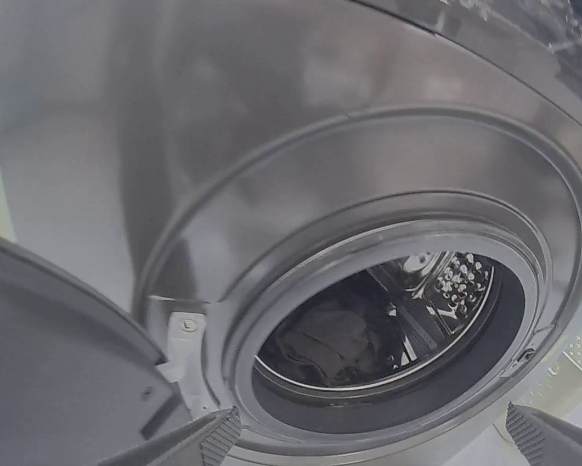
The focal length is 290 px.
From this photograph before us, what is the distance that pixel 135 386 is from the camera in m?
0.12

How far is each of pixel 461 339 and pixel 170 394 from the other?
1.154 ft

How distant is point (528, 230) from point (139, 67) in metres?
0.25

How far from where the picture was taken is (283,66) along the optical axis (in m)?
0.11

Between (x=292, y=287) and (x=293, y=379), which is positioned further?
(x=293, y=379)

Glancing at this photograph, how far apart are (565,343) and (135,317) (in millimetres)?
484

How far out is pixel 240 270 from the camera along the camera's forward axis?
0.17 m

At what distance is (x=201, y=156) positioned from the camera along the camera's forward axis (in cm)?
12.9

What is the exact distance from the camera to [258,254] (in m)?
0.16

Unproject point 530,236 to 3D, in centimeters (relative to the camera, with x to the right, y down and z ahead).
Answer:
(17.8, -0.2, 16.7)

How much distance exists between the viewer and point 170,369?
167 mm

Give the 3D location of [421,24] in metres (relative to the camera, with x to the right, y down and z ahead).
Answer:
(0.049, -0.091, 0.099)

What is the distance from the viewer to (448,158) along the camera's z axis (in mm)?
136

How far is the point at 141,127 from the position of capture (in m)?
0.12

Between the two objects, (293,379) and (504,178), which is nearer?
(504,178)

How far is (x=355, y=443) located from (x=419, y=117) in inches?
15.89

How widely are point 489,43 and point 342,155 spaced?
8.9cm

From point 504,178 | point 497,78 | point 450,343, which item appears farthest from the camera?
point 450,343

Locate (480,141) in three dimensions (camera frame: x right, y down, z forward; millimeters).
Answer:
(99, -53, 129)

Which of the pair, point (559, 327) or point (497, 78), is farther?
point (559, 327)

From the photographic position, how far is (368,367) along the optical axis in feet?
1.26

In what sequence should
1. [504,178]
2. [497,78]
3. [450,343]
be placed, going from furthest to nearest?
[450,343]
[504,178]
[497,78]

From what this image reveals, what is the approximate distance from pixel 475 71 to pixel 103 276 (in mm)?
223
